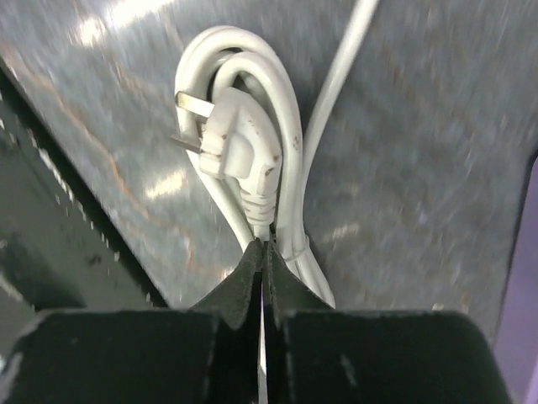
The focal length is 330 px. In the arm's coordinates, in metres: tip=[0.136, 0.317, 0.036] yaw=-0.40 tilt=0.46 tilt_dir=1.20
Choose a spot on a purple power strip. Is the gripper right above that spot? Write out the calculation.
Purple power strip: pixel (516, 348)
Spot straight below the gripper: (264, 222)
Gap right in the picture ~ 0.140 m
Gap up in the picture ~ -0.068 m
Picture right, in the arm's axes = (cos(yaw), sin(yaw)) = (cos(-0.40), sin(-0.40)) = (0.921, -0.389)
Picture up, in the arm's axes = (-sin(yaw), cos(yaw)) = (0.389, 0.921)
Move = gap right * picture right + gap up * picture up = 0.140 * (0.921, -0.389) + (-0.068) * (0.389, 0.921) = (0.102, -0.117) m
Goal = tip + move = (0.136, 0.317) + (0.102, -0.117) = (0.238, 0.200) m
Distance to move = sqrt(0.102**2 + (-0.117)**2) = 0.155 m
Lined up (within 0.02 m)? 0.155 >= 0.02, so no
